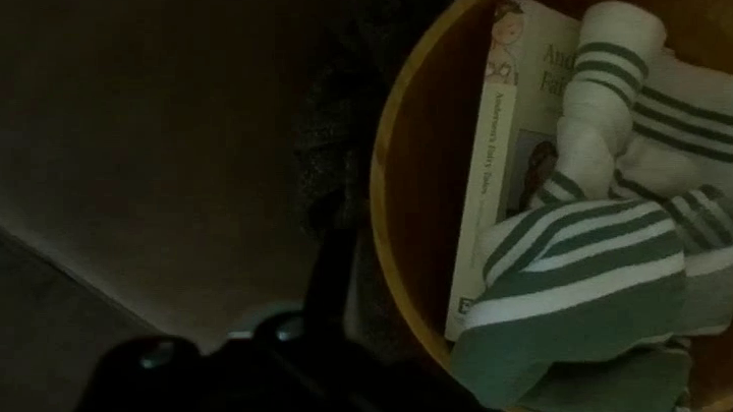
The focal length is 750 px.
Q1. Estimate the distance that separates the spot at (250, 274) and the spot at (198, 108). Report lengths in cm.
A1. ~13.4 centimetres.

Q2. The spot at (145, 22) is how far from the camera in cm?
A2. ~52.3 centimetres.

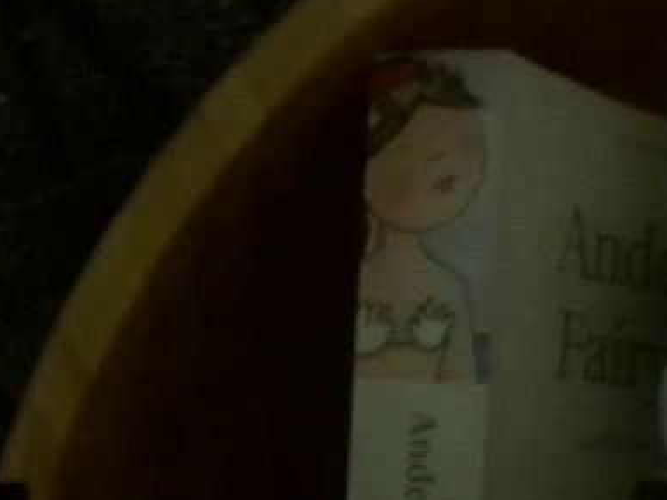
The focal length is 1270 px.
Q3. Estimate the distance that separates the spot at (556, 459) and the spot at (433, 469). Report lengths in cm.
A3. ~2.5 centimetres.

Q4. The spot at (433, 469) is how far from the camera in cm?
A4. ~19.6 centimetres.

